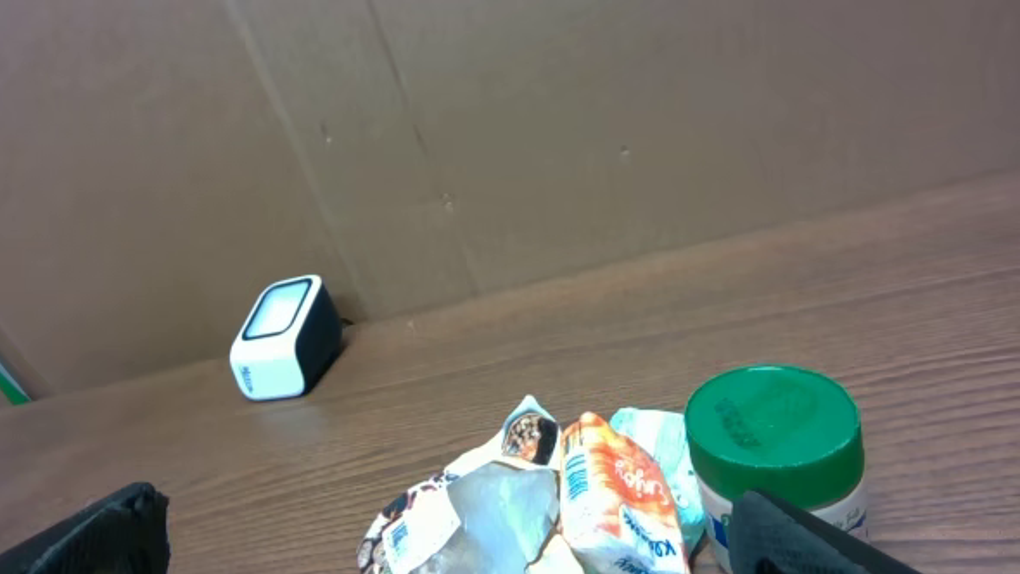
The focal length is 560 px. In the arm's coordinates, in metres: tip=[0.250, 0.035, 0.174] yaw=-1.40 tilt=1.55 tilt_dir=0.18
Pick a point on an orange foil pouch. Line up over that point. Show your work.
Orange foil pouch: at (623, 533)
Where the gripper would land: below the picture
Offset right in the picture ≈ 0.026 m
Offset up in the picture ≈ 0.103 m
Picture right, in the arm's axes = (cos(yaw), sin(yaw)) = (cos(-1.40), sin(-1.40)) = (0.170, -0.985)
Picture up, in the arm's axes = (-sin(yaw), cos(yaw)) = (0.985, 0.170)
Move = offset right * picture right + offset up * picture up = 0.026 * (0.170, -0.985) + 0.103 * (0.985, 0.170) = (0.106, -0.008) m
Goal = tip + move = (0.250, 0.035) + (0.106, -0.008) = (0.356, 0.027) m
Distance to move = sqrt(0.106^2 + (-0.008)^2) = 0.106 m
Lined up before the move (within 0.02 m)? 0.106 >= 0.02, so no
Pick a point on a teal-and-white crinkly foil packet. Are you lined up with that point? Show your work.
Teal-and-white crinkly foil packet: at (652, 429)
Where the gripper would land: below the picture
Offset right in the picture ≈ 0.060 m
Offset up in the picture ≈ 0.187 m
Picture right, in the arm's axes = (cos(yaw), sin(yaw)) = (cos(-1.40), sin(-1.40)) = (0.170, -0.985)
Picture up, in the arm's axes = (-sin(yaw), cos(yaw)) = (0.985, 0.170)
Move = offset right * picture right + offset up * picture up = 0.060 * (0.170, -0.985) + 0.187 * (0.985, 0.170) = (0.194, -0.027) m
Goal = tip + move = (0.250, 0.035) + (0.194, -0.027) = (0.444, 0.008) m
Distance to move = sqrt(0.194^2 + (-0.027)^2) = 0.196 m
Lined up (within 0.02 m)? 0.196 >= 0.02, so no
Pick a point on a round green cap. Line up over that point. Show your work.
Round green cap: at (771, 415)
Where the gripper would land: below the picture
Offset right in the picture ≈ 0.099 m
Offset up in the picture ≈ 0.120 m
Picture right, in the arm's axes = (cos(yaw), sin(yaw)) = (cos(-1.40), sin(-1.40)) = (0.170, -0.985)
Picture up, in the arm's axes = (-sin(yaw), cos(yaw)) = (0.985, 0.170)
Move = offset right * picture right + offset up * picture up = 0.099 * (0.170, -0.985) + 0.120 * (0.985, 0.170) = (0.135, -0.077) m
Goal = tip + move = (0.250, 0.035) + (0.135, -0.077) = (0.385, -0.042) m
Distance to move = sqrt(0.135^2 + (-0.077)^2) = 0.155 m
Lined up before the move (within 0.02 m)? 0.155 >= 0.02, so no
